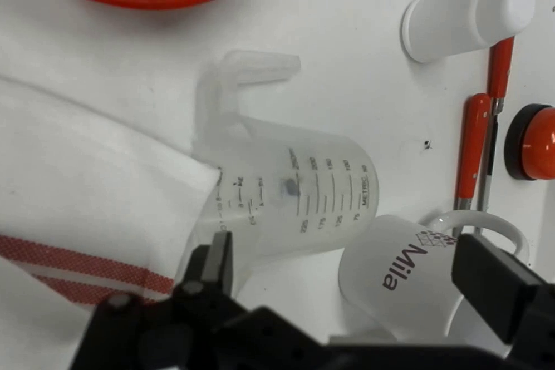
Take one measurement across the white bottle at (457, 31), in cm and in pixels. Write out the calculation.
True size ~ 7.2 cm
Opposite edges: (402, 31), (520, 31)
Size in pixels = 520 - 402 = 118 px
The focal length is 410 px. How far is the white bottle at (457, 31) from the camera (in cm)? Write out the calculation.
Distance = focal length * true size / size in pixels = 410 * 7.2 / 118 = 25.0 cm
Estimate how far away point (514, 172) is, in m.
0.38
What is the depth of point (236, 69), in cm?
23.8
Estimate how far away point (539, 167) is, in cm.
35.6
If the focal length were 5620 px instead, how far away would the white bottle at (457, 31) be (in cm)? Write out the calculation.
Distance = focal length * true size / size in pixels = 5620 * 7.2 / 118 = 342.9 cm
